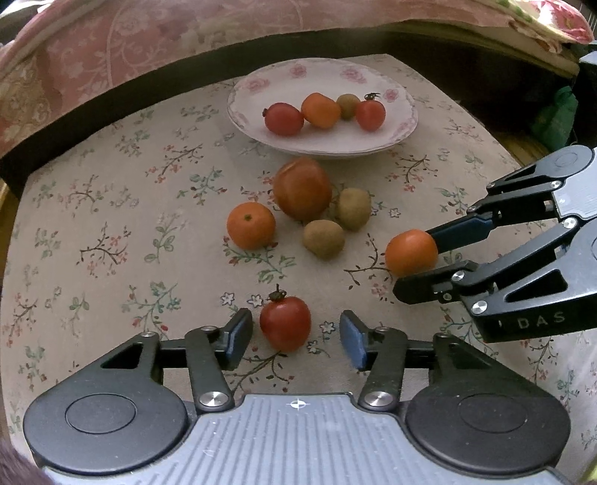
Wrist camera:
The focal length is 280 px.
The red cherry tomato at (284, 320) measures 2.9 cm across.
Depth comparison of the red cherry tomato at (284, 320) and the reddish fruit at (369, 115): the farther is the reddish fruit.
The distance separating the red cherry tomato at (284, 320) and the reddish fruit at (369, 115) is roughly 19.7 cm.
